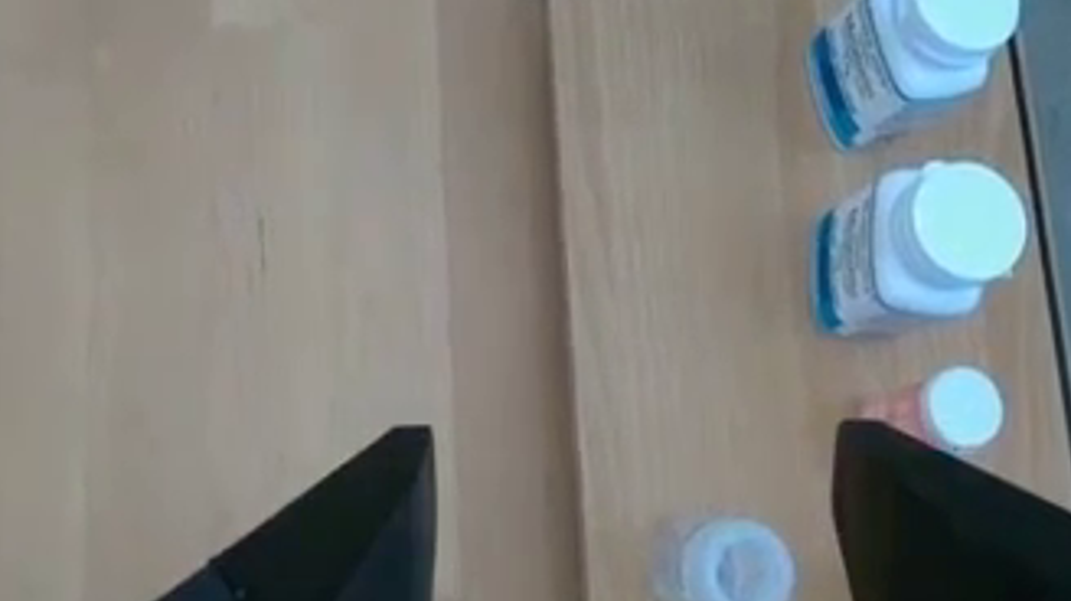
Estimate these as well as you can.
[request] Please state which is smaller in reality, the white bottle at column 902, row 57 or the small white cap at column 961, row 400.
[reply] small white cap
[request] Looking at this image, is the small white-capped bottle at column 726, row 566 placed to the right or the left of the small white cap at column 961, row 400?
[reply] left
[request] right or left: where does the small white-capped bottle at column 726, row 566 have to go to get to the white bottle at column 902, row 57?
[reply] right
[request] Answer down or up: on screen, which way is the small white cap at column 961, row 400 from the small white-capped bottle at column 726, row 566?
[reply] up
